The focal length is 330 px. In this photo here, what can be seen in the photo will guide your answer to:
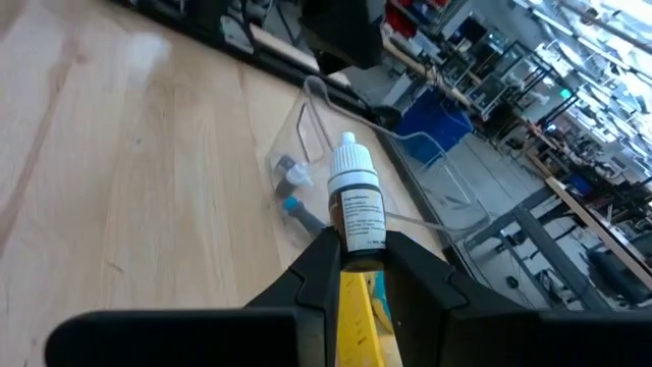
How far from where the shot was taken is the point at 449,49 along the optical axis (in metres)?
5.11

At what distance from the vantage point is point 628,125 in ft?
13.07

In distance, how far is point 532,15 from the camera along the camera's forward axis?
15.381 ft

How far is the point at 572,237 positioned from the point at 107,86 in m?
2.82

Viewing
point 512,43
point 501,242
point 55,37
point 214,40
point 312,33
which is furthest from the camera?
point 512,43

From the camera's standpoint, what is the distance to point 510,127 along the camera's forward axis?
16.234ft

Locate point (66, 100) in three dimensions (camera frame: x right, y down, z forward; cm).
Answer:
(-22.7, -7.4, 28.2)

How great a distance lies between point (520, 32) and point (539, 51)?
0.41m

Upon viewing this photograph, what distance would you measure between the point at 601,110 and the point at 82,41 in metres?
5.50

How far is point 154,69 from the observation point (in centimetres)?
38.4

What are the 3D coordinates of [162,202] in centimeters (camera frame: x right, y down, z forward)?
(-13.8, 1.4, 27.2)

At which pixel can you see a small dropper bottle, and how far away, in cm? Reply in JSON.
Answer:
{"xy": [356, 208], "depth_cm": 9.7}

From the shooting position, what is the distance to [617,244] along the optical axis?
171.6cm

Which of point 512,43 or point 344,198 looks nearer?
point 344,198

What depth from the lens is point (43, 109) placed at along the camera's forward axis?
26.3 cm

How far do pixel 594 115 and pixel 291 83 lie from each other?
515.3cm

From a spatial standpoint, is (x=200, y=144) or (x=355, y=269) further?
(x=200, y=144)

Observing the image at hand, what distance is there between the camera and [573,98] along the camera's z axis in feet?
14.58
